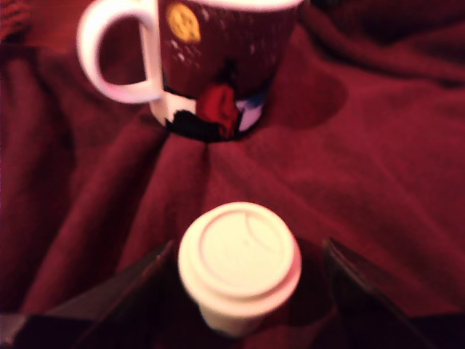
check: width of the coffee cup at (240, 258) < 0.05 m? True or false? True.
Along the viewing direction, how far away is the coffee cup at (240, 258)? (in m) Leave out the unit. 0.092
